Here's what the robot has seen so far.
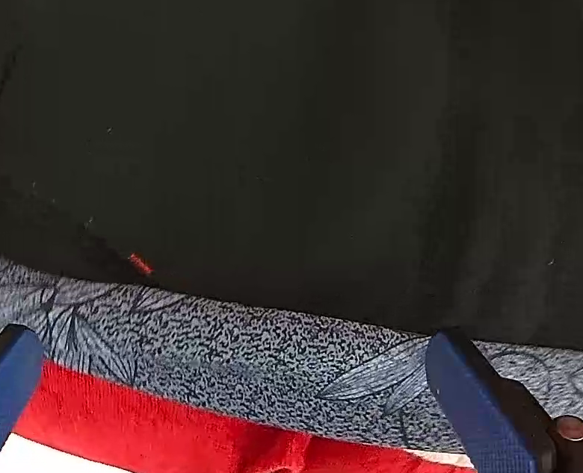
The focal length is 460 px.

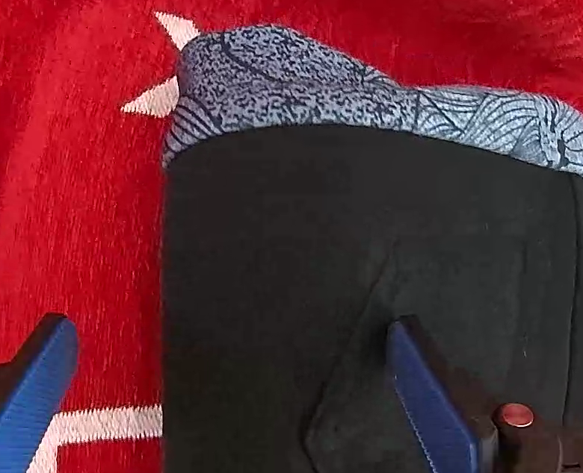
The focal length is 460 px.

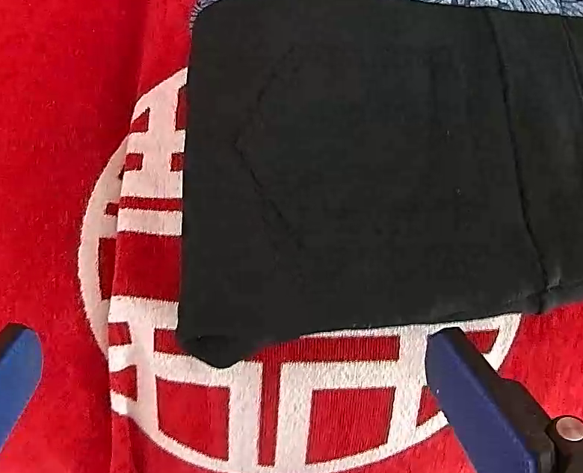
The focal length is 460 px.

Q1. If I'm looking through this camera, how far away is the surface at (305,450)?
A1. I'd say 277 millimeters.

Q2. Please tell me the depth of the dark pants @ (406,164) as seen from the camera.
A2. It's roughly 208 millimeters from the lens.

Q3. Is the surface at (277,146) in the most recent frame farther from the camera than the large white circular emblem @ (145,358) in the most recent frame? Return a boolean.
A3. False

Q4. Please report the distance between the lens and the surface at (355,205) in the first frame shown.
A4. Looks like 143 millimeters.

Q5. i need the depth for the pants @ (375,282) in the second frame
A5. It's about 127 millimeters away.

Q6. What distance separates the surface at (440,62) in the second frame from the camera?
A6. It's about 242 millimeters away.

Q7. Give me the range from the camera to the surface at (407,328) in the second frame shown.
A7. It's roughly 112 millimeters from the lens.

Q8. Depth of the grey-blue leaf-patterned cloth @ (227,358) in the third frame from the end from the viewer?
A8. Roughly 129 millimeters from the viewpoint.

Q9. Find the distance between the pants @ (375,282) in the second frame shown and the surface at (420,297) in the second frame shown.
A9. Close to 18 millimeters.

